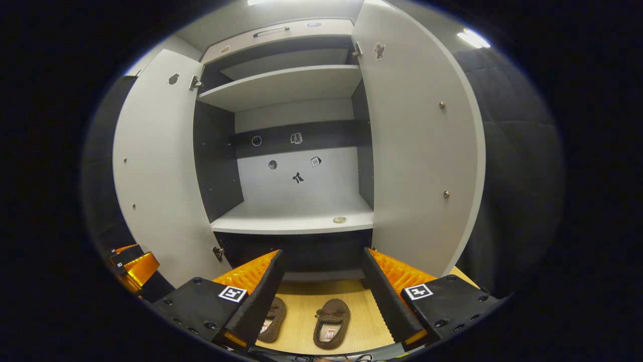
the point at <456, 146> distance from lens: 4.3 inches.
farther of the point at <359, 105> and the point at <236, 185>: The point at <236, 185>.
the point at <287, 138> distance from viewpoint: 23.2 inches.
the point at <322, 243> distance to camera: 22.6 inches.
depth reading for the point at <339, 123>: 22.8 inches.
